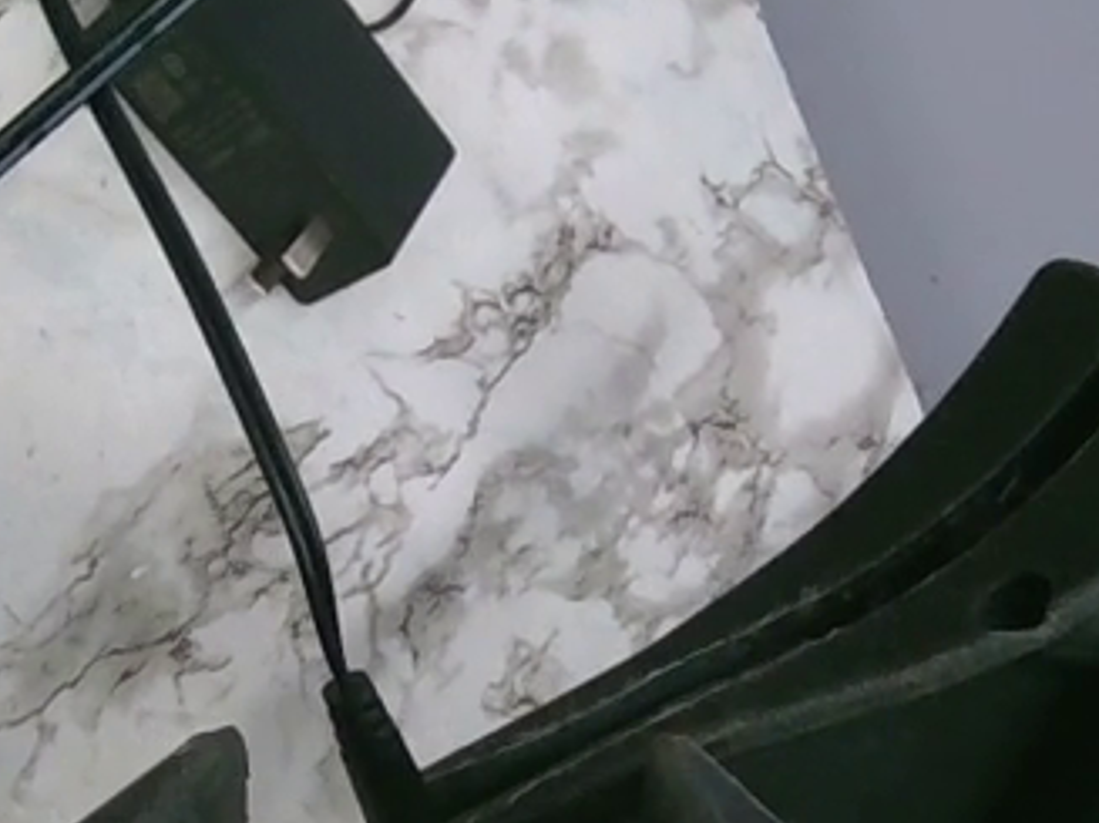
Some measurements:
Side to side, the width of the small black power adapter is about 62mm.
